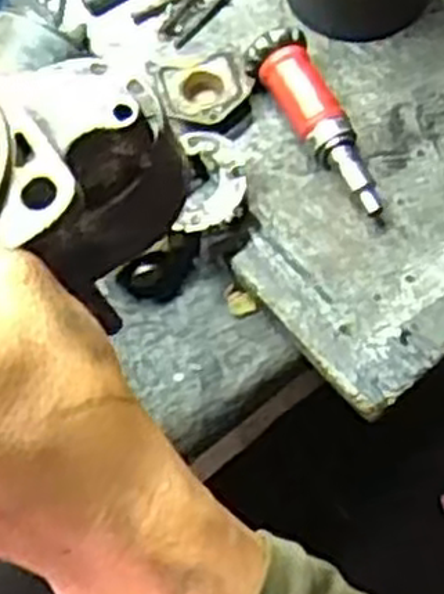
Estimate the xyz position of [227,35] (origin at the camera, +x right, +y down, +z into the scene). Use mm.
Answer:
(4, -206, 762)

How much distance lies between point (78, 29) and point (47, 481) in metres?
0.578

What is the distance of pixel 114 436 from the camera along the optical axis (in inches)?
10.46

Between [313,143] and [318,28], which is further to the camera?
[318,28]

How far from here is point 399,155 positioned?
708 mm

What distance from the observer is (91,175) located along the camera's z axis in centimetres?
38.5

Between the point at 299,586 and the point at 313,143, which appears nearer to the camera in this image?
the point at 299,586

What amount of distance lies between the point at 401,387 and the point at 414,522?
914 millimetres

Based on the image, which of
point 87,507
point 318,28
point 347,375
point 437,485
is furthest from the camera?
point 437,485

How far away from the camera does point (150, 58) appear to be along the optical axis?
753 mm

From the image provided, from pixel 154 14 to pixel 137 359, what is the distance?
0.945ft

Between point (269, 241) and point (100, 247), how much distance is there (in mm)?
294

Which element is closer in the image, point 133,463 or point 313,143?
point 133,463

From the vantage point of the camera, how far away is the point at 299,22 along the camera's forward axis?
0.763 meters

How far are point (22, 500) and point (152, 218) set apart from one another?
176 millimetres

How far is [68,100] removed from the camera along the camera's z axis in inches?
15.02

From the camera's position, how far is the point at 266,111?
730 millimetres

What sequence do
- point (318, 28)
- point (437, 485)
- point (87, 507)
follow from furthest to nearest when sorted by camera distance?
point (437, 485), point (318, 28), point (87, 507)

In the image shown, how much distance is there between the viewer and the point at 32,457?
25.5 centimetres

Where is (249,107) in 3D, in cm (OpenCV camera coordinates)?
(2.1, -14.2, 72.7)

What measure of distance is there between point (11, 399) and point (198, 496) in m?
0.059

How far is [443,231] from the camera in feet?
2.215

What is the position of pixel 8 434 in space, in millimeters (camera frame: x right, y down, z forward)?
(-53, 34, 253)
